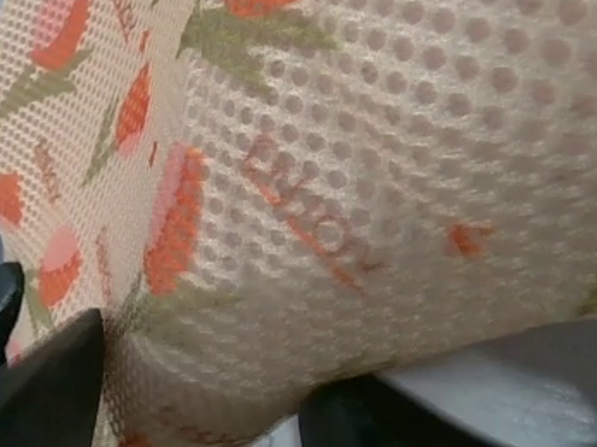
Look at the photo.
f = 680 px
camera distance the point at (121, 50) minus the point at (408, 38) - 84 mm
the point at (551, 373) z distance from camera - 140 mm
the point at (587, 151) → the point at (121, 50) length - 117 mm
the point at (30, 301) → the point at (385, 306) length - 145 mm
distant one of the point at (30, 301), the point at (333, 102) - the point at (30, 301)
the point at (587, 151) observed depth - 67 mm
